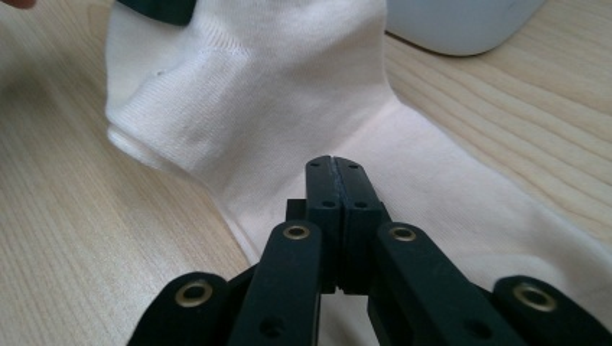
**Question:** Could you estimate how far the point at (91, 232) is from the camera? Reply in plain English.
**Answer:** The point at (91, 232) has a depth from the camera of 4.7in.

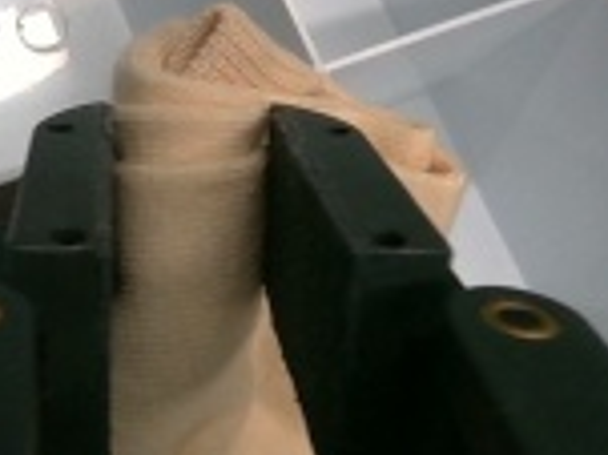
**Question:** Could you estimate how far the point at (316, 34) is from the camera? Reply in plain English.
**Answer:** The point at (316, 34) has a depth from the camera of 7.7in.

